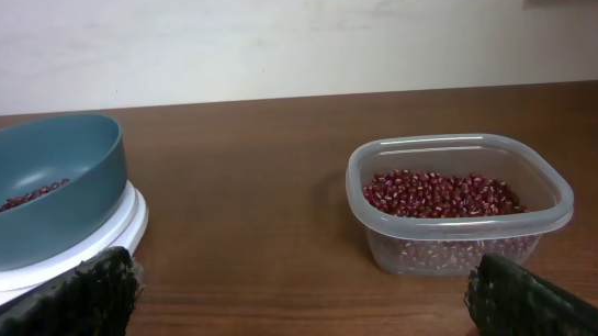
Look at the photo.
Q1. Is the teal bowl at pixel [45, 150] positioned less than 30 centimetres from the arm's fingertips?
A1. no

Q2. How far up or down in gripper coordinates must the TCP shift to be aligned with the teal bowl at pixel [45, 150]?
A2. down 9.4 centimetres

